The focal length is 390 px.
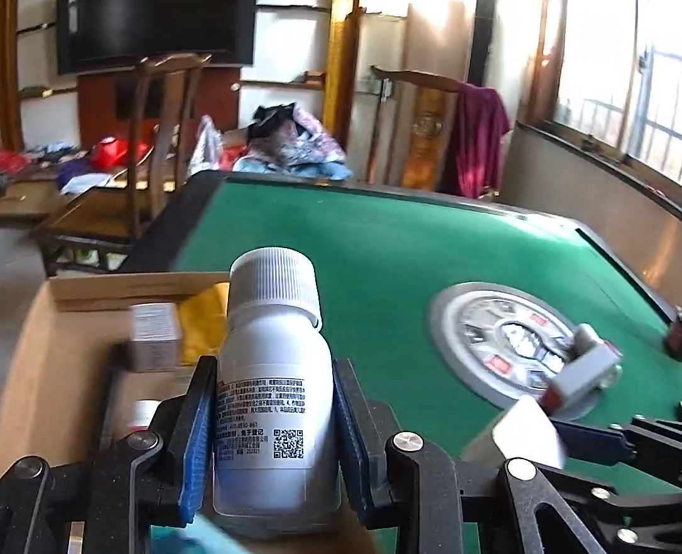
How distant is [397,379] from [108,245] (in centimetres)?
96.3

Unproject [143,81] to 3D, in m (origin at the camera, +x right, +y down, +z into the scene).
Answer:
(-0.446, -0.469, 0.742)

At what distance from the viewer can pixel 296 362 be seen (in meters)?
0.094

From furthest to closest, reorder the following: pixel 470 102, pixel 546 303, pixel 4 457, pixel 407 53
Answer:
pixel 407 53, pixel 470 102, pixel 546 303, pixel 4 457

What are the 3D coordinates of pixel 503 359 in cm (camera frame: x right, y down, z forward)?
(17.1, 8.4, 37.2)

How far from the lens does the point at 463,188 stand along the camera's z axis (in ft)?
4.415

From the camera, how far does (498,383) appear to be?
1.124 feet

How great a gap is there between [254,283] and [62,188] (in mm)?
2114

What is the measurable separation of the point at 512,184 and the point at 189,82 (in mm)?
1825

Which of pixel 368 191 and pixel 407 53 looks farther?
pixel 407 53

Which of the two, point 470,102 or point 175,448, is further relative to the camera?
point 470,102

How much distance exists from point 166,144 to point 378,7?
155.6 centimetres

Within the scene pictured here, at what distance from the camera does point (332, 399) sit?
0.097 meters

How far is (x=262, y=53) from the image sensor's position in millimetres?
1953

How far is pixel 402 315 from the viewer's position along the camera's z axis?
0.414 m

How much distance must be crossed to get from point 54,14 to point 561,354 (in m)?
2.891

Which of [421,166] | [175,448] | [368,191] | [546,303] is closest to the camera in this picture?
[175,448]

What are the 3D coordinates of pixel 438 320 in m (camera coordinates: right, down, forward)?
(0.107, 0.047, 0.415)

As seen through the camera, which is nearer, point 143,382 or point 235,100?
point 143,382

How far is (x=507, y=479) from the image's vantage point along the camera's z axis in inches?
2.68

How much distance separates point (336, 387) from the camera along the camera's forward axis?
10.1 centimetres

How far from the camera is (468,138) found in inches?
50.09

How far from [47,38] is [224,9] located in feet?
4.076
